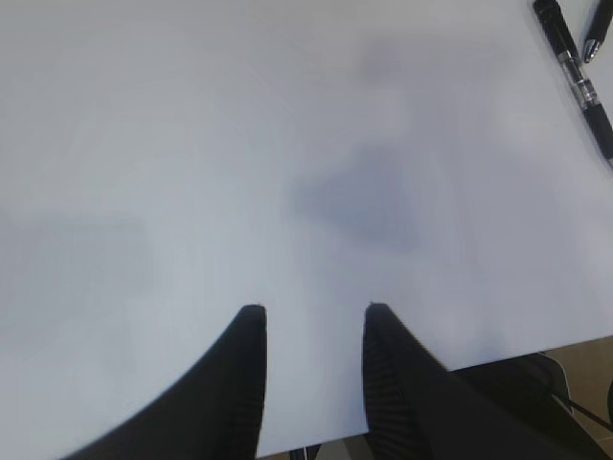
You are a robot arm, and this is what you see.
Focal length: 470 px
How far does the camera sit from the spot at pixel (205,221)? 30.4 centimetres
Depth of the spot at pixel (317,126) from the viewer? 31.7 centimetres
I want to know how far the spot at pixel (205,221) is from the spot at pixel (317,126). 9.7 centimetres
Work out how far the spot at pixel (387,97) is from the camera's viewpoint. 32.3 centimetres
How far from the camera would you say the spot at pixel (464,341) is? 30.6 centimetres
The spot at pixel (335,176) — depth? 31.4 centimetres
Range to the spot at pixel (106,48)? 31.2 centimetres
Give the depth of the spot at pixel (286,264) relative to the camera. 30.5 centimetres
